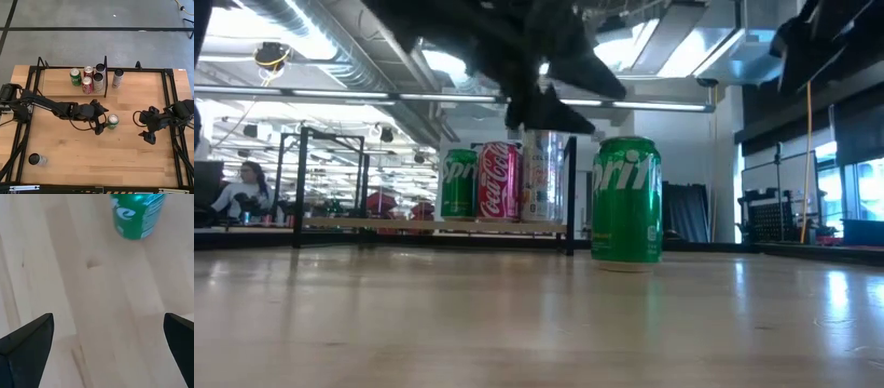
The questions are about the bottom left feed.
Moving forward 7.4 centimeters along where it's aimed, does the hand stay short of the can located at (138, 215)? yep
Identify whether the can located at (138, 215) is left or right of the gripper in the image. The answer is right.
